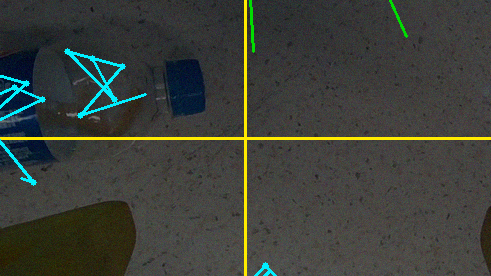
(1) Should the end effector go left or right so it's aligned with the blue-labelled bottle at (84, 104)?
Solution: Left.
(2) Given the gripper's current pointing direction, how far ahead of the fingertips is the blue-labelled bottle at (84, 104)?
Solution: Roughly 7.6cm.
